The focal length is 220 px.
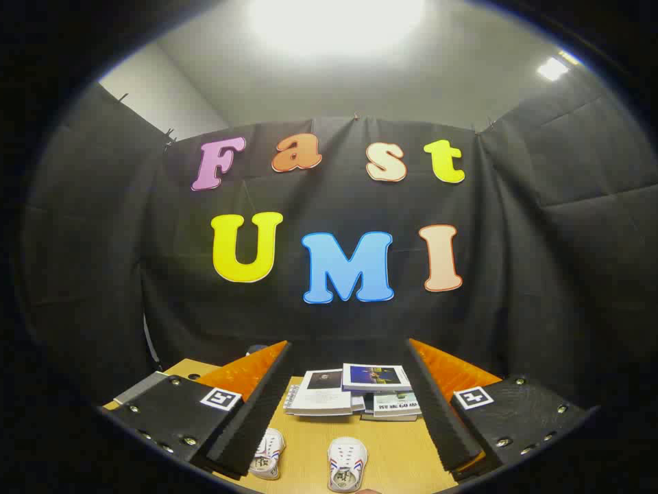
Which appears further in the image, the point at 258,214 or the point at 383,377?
the point at 258,214

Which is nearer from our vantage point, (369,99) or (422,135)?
(422,135)

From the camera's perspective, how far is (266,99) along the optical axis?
6.120 ft

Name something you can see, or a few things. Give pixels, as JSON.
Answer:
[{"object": "wooden table", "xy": [384, 453]}]

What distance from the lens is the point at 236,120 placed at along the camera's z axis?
1.875m

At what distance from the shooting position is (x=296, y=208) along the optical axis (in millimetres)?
961

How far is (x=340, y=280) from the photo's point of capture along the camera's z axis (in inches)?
34.87

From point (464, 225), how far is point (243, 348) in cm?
118.5

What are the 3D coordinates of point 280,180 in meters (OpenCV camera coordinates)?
(-0.231, -0.355, 1.000)

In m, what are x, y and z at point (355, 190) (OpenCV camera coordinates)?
(0.113, -0.287, 0.960)

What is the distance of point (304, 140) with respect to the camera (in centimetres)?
104.8

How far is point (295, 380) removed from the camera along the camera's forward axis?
76.2 cm

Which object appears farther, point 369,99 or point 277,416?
point 369,99

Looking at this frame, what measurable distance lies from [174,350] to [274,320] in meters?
0.688

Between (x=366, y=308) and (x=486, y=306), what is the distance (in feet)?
1.790

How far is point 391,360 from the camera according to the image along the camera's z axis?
0.806m

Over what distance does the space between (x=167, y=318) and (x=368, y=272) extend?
108.4 cm

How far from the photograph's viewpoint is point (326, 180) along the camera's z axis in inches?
38.62
